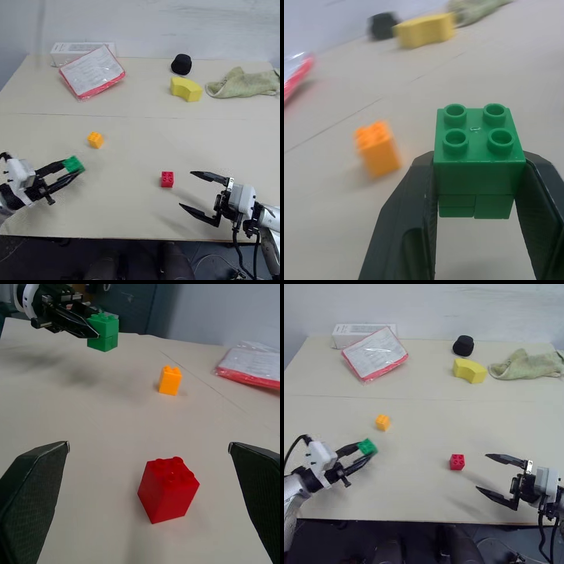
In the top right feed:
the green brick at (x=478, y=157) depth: 8 centimeters.
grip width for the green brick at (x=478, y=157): 3 centimeters.
